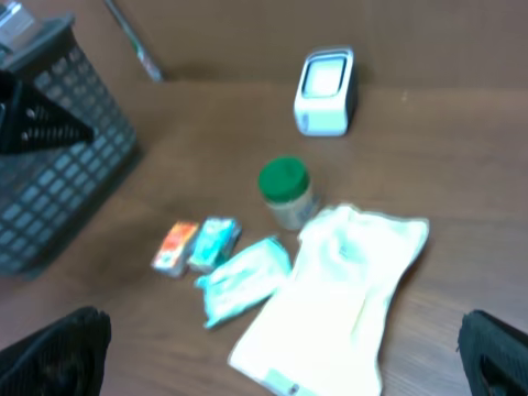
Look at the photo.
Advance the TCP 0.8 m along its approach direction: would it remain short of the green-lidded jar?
no
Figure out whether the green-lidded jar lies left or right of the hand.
left
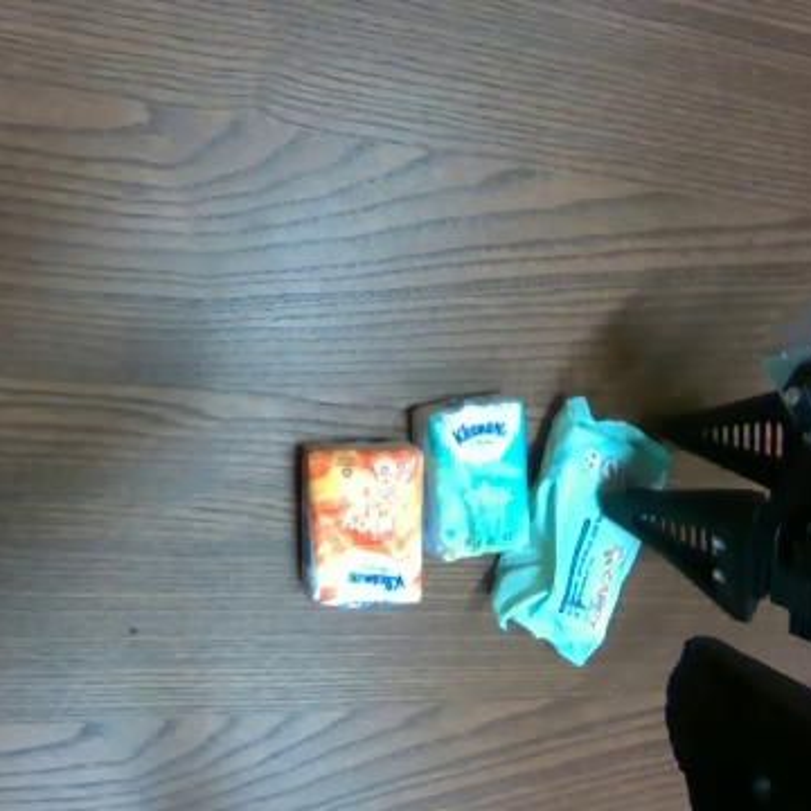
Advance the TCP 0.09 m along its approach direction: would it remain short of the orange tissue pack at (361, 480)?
yes
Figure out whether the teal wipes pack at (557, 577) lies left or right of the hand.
right
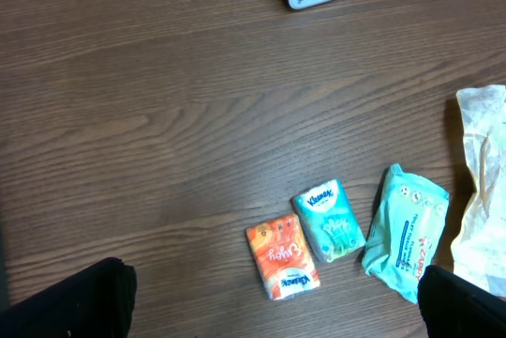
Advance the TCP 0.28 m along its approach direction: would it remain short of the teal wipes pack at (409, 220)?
no
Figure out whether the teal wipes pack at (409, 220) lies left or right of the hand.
right
